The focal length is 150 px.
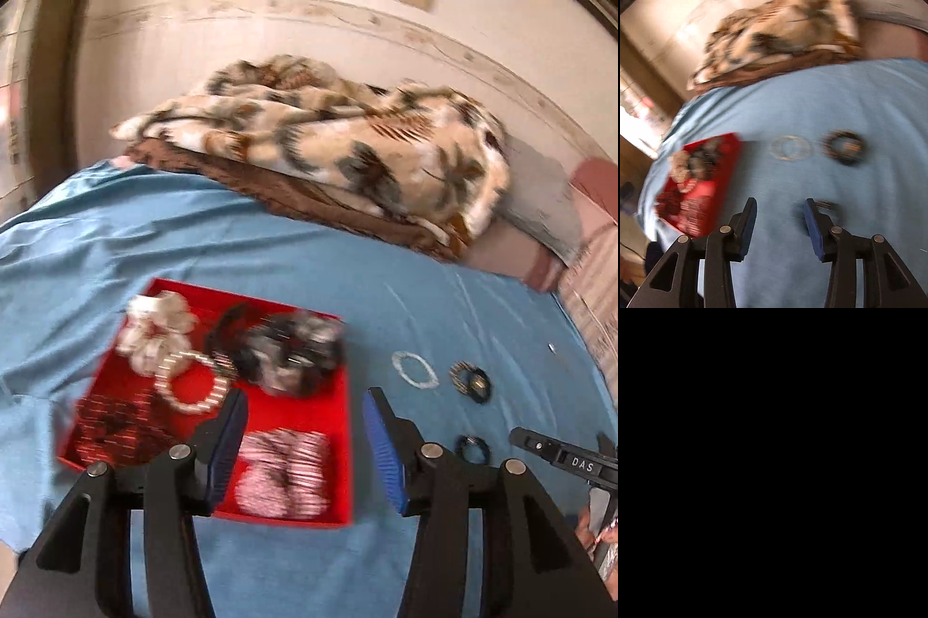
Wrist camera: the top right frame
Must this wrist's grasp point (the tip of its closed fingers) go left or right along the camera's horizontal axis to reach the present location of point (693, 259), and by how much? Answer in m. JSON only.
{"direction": "left", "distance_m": 0.051}

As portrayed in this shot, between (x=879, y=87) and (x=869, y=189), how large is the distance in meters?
0.25

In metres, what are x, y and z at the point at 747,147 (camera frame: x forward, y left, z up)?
(0.310, 0.056, 0.015)

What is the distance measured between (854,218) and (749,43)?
537 mm

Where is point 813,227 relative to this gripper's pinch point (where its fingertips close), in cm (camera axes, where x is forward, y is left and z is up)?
(-4.5, -1.9, -0.1)

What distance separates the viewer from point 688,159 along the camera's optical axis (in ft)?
1.06

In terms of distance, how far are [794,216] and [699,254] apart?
0.485 feet

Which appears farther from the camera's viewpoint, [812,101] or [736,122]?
[736,122]

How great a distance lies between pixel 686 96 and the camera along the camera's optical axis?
42.49 inches

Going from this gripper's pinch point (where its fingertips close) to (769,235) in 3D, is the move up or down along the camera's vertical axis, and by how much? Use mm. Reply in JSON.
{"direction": "down", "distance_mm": 69}

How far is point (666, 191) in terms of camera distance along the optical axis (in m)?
0.33

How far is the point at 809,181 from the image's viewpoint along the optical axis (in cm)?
20.7

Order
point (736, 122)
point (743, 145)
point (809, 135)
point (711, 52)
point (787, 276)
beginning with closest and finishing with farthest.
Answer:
point (787, 276)
point (809, 135)
point (743, 145)
point (736, 122)
point (711, 52)

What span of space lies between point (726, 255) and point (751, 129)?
0.30 meters

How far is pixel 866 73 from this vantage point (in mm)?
285

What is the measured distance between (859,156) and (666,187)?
0.47 m

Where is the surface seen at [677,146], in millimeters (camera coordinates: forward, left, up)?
(491, 390, 37)

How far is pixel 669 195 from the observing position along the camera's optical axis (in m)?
0.30

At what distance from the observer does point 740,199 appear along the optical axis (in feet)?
0.79

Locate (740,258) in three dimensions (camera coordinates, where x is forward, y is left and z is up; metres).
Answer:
(0.060, 0.018, -0.054)

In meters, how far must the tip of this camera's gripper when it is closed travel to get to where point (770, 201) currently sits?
0.09

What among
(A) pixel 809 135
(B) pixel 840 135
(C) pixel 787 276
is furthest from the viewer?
(A) pixel 809 135

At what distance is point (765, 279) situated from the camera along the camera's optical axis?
5.57 inches

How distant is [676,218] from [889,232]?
410mm

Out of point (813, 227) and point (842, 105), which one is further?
point (842, 105)

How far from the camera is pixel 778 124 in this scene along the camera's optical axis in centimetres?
31.0

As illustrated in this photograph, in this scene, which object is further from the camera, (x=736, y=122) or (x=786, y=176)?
(x=736, y=122)
